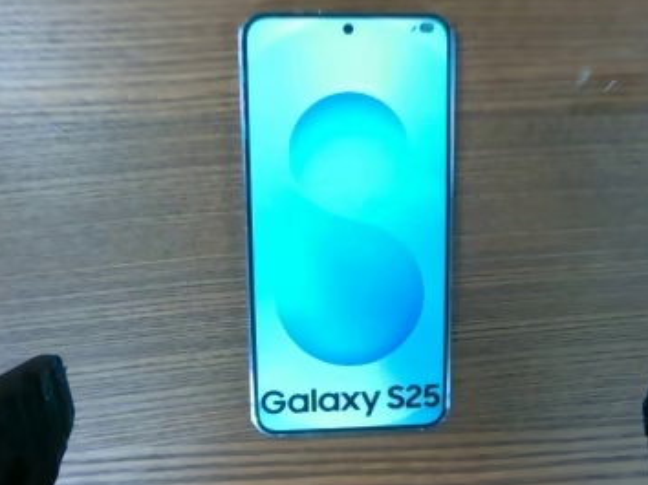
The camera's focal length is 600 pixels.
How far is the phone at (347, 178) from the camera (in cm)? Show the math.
True span ≈ 14.5 cm
Opposite edges: (347, 15), (347, 429)
Span in pixels = 429 - 15 = 414 px
Depth = focal length · true span / span in pixels = 600 · 14.5 / 414 = 21.0 cm
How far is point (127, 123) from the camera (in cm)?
19.8
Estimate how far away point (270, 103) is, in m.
0.195
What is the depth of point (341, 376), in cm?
21.1
